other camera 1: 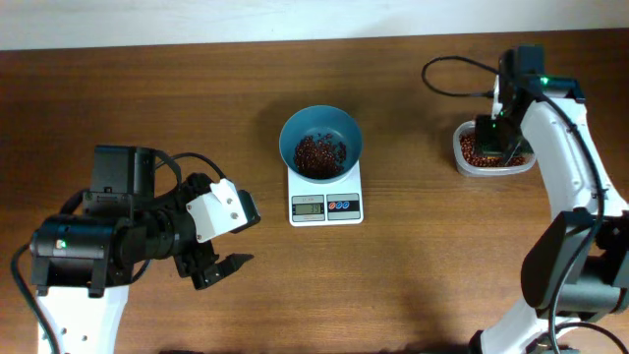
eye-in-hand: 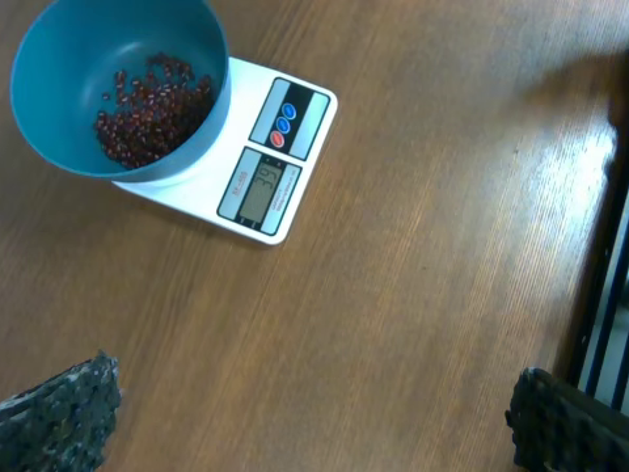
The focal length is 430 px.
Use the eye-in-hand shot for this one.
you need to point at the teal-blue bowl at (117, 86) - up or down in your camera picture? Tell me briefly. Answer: Looks like up.
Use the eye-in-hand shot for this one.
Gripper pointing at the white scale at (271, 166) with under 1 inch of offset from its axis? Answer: no
